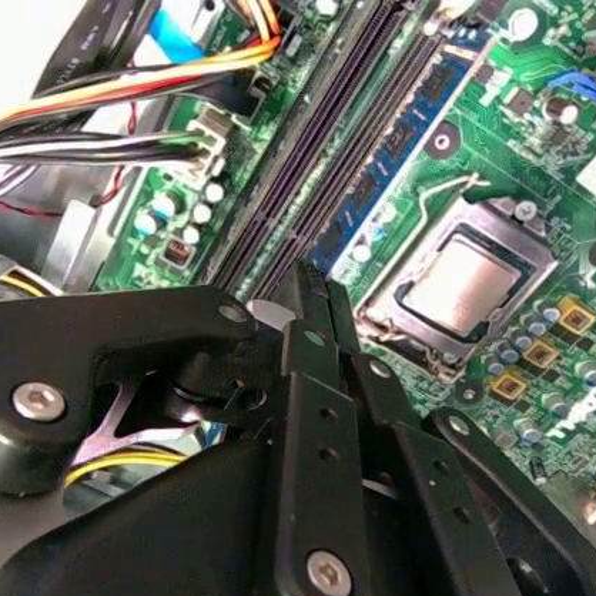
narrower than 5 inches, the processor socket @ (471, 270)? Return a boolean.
true
